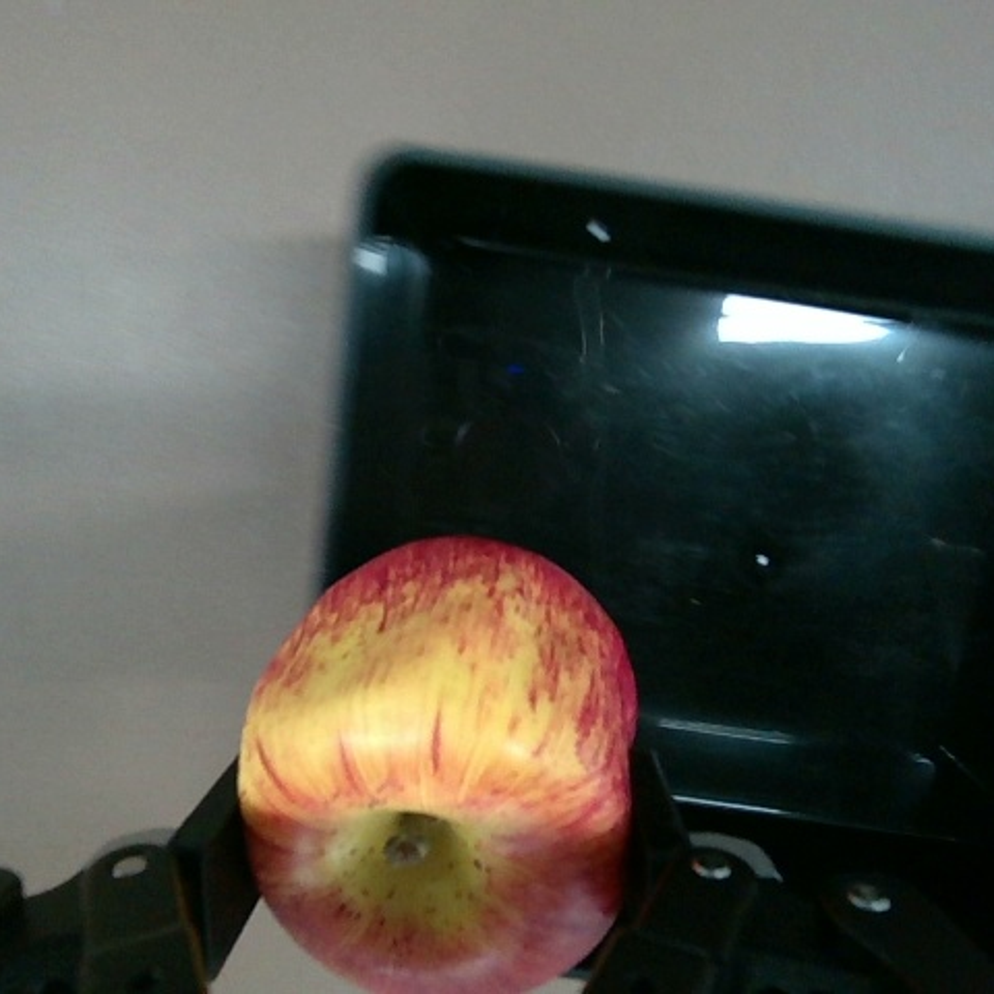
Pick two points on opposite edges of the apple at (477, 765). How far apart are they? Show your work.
True size ≈ 6.1 cm
Opposite edges: (239, 765), (630, 765)
Size in the image = 630 − 239 = 391 px
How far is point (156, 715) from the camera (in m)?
0.350
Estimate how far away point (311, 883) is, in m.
0.123
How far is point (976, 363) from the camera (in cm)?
30.9
